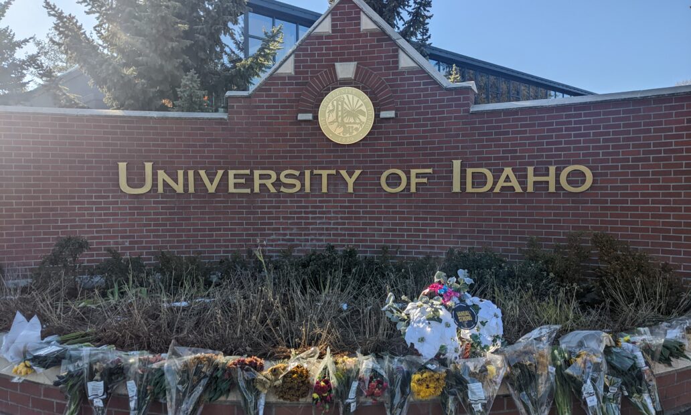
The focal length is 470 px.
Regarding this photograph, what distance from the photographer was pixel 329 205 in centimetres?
693

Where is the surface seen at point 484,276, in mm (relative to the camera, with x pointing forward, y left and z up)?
(5395, -1593, -787)

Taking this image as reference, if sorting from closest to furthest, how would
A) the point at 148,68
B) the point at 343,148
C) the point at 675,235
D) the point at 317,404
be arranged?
the point at 317,404
the point at 675,235
the point at 343,148
the point at 148,68

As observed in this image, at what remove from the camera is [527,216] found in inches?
247

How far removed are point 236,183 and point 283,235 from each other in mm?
1034

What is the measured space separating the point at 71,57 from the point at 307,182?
6.80 metres

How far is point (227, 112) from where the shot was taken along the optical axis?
275 inches

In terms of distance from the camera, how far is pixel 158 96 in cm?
997

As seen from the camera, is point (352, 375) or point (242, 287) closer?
point (352, 375)

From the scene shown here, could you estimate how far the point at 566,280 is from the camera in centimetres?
517

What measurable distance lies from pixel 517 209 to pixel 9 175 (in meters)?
7.18

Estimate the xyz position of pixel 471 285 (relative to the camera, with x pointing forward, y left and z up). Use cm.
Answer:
(545, -146, -90)

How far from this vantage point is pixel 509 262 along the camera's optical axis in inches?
246

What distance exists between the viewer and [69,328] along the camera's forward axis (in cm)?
426

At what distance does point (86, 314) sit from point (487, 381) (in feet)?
12.9

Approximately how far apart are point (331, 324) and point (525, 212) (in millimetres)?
3460

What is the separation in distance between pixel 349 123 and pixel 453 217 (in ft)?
6.59

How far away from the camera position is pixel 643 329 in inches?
155

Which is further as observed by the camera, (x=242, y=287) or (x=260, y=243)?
(x=260, y=243)

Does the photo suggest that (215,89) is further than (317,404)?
Yes

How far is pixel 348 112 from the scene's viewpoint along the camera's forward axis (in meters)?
6.86

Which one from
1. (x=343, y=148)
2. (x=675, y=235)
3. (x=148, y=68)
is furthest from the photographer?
(x=148, y=68)

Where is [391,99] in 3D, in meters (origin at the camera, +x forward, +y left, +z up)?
(6.75, -0.66, 1.55)
